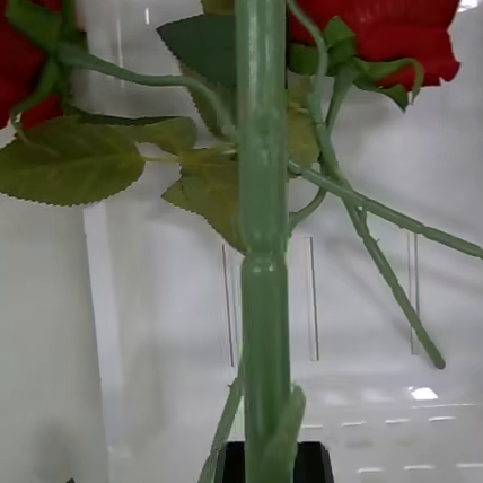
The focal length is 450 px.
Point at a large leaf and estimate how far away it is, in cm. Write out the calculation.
Pixel: (59, 161)
Edge pixels: (72, 120), (72, 204)
Apparent size = 204 − 120 = 84 px
Real size ≈ 4.1 cm
Distance from the camera = focal length × real size / apparent size = 450 × 4.1 / 84 = 22.0 cm
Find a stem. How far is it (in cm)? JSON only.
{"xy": [72, 56], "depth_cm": 19.5}
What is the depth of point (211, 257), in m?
0.26
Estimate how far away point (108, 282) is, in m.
0.23
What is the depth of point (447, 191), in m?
0.25
